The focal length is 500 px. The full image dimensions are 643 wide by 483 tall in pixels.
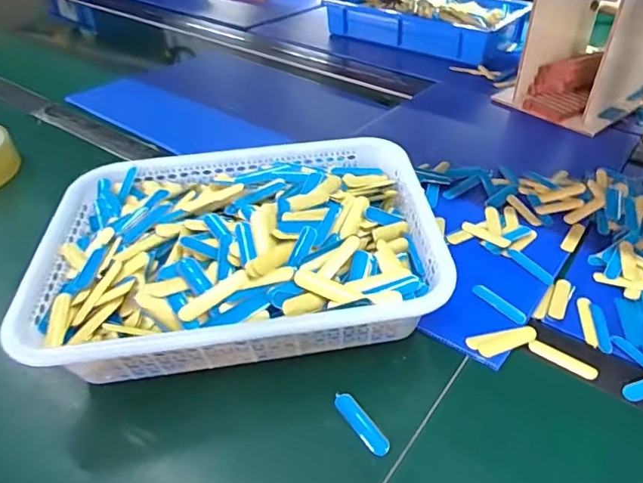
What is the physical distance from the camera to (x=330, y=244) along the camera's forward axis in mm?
455

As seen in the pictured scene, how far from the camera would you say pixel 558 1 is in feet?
2.65

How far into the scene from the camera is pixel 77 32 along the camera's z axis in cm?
188.5

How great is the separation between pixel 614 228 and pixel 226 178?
467 millimetres

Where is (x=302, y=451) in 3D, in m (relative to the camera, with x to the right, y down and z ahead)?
(-0.013, 0.165, 0.396)

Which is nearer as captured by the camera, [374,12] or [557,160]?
[557,160]

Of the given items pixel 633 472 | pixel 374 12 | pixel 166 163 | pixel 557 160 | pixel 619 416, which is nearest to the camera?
pixel 633 472

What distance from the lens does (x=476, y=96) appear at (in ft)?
3.00

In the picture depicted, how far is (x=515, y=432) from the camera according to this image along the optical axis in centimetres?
38.9

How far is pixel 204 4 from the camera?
173.1cm

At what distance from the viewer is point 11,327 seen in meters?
0.41

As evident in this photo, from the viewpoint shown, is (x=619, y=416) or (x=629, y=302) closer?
(x=619, y=416)

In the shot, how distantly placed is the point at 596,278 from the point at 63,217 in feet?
1.83

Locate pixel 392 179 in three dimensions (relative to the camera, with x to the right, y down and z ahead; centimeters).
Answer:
(8.4, -7.2, 57.2)

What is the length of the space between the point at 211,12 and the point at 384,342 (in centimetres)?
162.4

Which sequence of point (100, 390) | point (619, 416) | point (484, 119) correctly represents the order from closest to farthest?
point (619, 416) < point (100, 390) < point (484, 119)

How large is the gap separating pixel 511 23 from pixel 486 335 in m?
0.95

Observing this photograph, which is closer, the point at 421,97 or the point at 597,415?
the point at 597,415

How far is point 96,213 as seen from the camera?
0.56m

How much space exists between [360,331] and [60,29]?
187.2 centimetres

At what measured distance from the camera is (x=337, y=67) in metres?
1.18

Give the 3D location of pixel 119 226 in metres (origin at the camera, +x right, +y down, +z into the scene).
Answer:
(-0.203, -0.016, 0.533)

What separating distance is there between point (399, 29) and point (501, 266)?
2.557 feet
